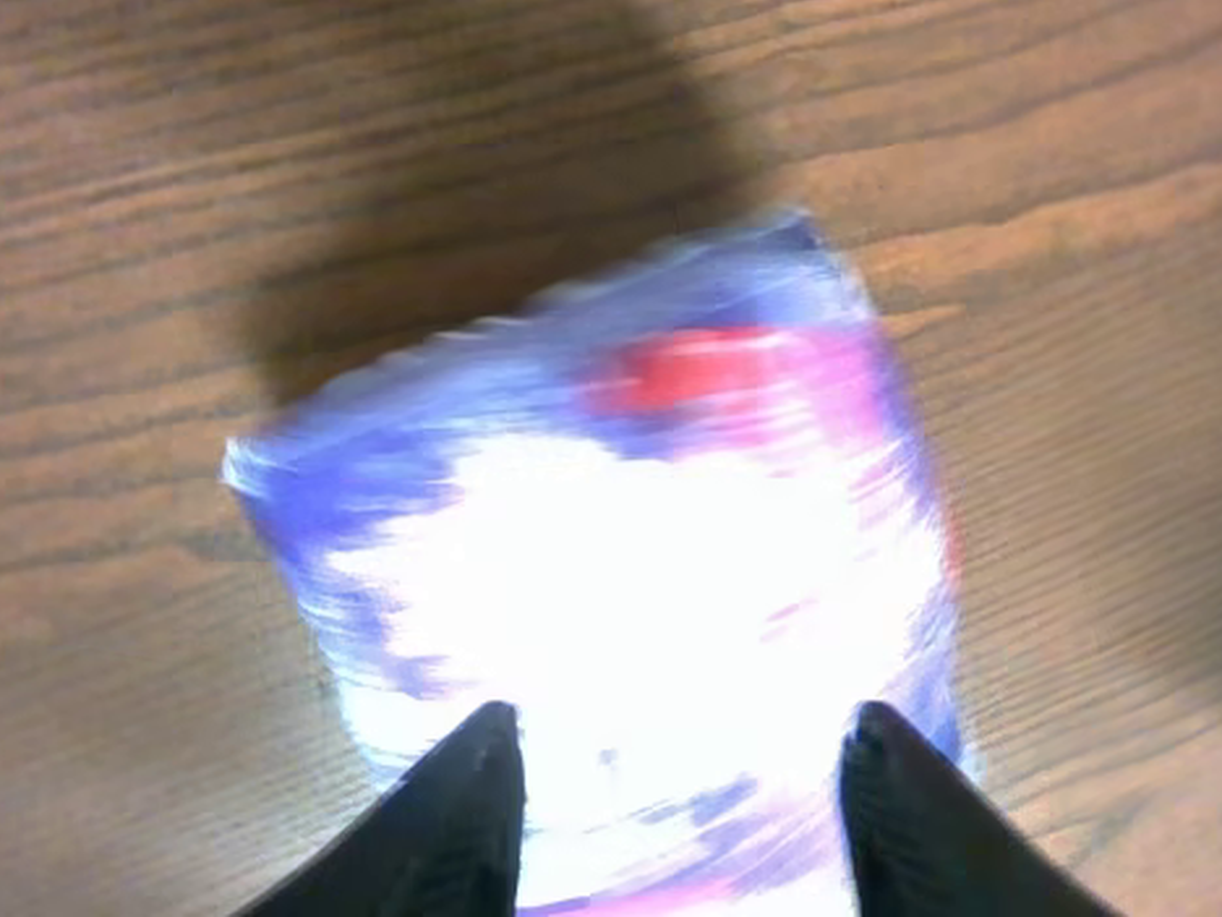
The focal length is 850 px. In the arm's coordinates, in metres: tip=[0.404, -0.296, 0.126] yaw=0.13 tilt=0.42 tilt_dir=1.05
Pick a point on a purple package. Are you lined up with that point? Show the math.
Purple package: pixel (596, 510)
Where the gripper would land: (586, 593)
Offset right in the image ≈ 0.002 m
Offset up in the image ≈ 0.015 m
Image right, in the arm's axes = (cos(yaw), sin(yaw)) = (cos(0.13), sin(0.13)) = (0.992, 0.130)
Image up, in the arm's axes = (-sin(yaw), cos(yaw)) = (-0.130, 0.992)
Move = offset right × image right + offset up × image up = 0.002 × (0.992, 0.130) + 0.015 × (-0.130, 0.992) = (0.000, 0.015) m
Target = tip + move = (0.404, -0.296) + (0.000, 0.015) = (0.404, -0.281) m
Length of the move = √(0.000² + 0.015²) = 0.015 m
Lined up (within 0.02 m)? 0.015 < 0.02, so yes
